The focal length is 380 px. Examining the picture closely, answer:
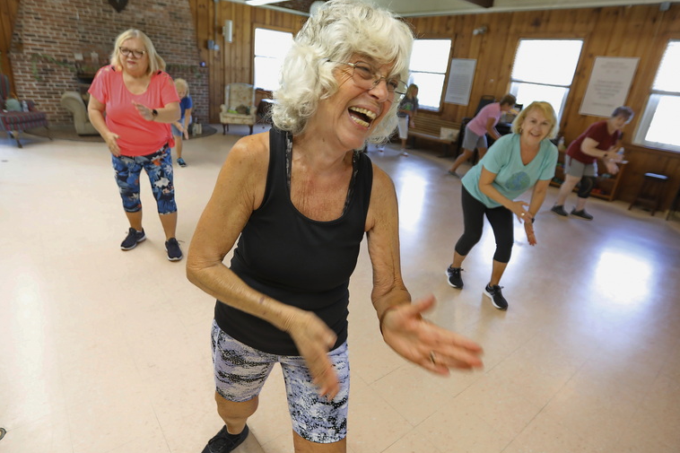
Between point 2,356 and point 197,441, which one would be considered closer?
point 197,441

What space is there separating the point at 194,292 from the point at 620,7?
24.5ft

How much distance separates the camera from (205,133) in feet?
27.0

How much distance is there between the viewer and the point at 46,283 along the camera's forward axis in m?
2.48

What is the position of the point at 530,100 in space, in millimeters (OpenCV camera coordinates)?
(3633, -2409, 7204)

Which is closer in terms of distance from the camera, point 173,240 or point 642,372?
point 642,372

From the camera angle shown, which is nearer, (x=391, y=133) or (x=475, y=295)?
(x=391, y=133)

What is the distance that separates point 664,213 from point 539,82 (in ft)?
10.0

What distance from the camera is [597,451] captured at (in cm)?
171

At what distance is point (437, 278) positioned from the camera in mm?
3131

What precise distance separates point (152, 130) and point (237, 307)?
2.11 m

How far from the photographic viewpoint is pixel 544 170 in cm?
241

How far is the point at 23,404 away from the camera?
1.64 m

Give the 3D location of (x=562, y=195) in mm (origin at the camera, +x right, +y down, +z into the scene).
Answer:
(3062, -431, 5183)

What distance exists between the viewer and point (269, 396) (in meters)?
1.80

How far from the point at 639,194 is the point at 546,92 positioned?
2412 mm

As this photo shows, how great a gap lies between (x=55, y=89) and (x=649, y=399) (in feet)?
31.2

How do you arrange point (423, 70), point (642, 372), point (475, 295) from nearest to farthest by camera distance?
point (642, 372) < point (475, 295) < point (423, 70)

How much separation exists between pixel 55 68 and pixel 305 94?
8580mm

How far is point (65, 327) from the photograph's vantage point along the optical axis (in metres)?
2.11

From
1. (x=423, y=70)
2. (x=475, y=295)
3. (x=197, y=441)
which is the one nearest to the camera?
(x=197, y=441)

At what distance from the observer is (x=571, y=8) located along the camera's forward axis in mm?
6430

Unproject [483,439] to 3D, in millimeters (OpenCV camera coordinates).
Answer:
(649, 963, 1708)
